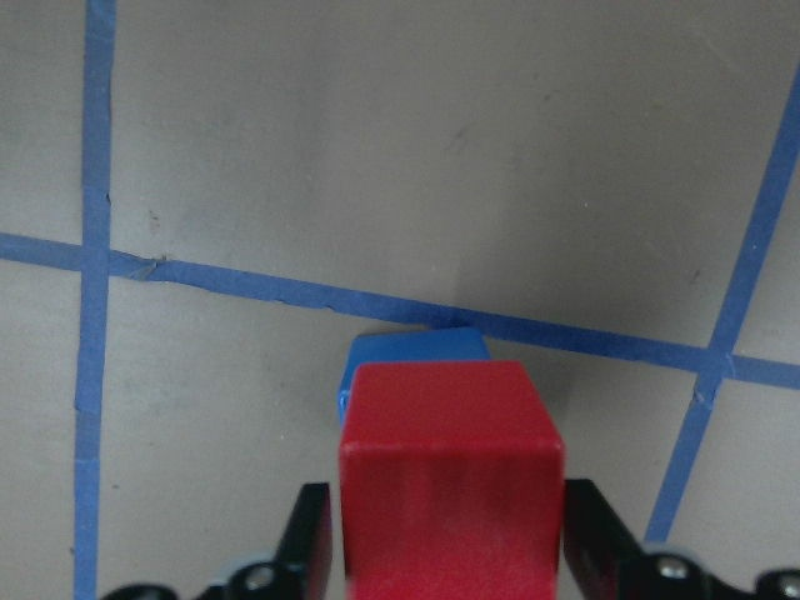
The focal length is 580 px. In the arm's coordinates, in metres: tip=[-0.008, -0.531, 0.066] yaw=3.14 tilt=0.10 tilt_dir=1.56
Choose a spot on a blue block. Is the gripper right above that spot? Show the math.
Blue block: at (463, 343)
Spot straight below the gripper: (445, 509)
Error right in the image ≈ 0.010 m
Error up in the image ≈ 0.032 m
Image right, in the arm's axes = (cos(yaw), sin(yaw)) = (cos(3.14), sin(3.14)) = (-1.000, 0.002)
Image up, in the arm's axes = (-sin(yaw), cos(yaw)) = (-0.002, -1.000)
Move = error right · image right + error up · image up = 0.010 · (-1.000, 0.002) + 0.032 · (-0.002, -1.000) = (-0.010, -0.032) m
Target = tip + move = (-0.008, -0.531) + (-0.010, -0.032) = (-0.018, -0.563) m
Length of the move = √((-0.010)² + (-0.032)²) = 0.034 m
Lined up (within 0.02 m)? 0.034 ≥ 0.02, so no
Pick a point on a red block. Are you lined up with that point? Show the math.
Red block: at (451, 449)
Spot straight below the gripper: (445, 509)
Error right in the image ≈ 0.000 m
Error up in the image ≈ 0.033 m
Image right, in the arm's axes = (cos(yaw), sin(yaw)) = (cos(3.14), sin(3.14)) = (-1.000, 0.002)
Image up, in the arm's axes = (-sin(yaw), cos(yaw)) = (-0.002, -1.000)
Move = error right · image right + error up · image up = 0.000 · (-1.000, 0.002) + 0.033 · (-0.002, -1.000) = (0.000, -0.033) m
Target = tip + move = (-0.008, -0.531) + (0.000, -0.033) = (-0.008, -0.564) m
Length of the move = √(0.000² + (-0.033)²) = 0.033 m
Lined up (within 0.02 m)? 0.033 ≥ 0.02, so no
